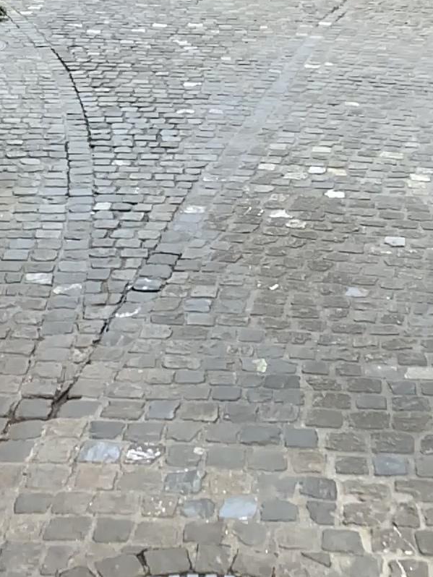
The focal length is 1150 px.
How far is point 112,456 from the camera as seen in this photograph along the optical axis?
112 inches

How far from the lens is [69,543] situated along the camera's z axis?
2.51 m

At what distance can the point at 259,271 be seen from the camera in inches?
155

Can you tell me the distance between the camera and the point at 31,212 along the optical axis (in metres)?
4.43

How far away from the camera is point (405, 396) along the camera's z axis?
123 inches

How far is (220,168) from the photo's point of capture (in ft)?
16.4

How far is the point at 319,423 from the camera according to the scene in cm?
299

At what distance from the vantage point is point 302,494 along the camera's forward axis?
2.69 metres
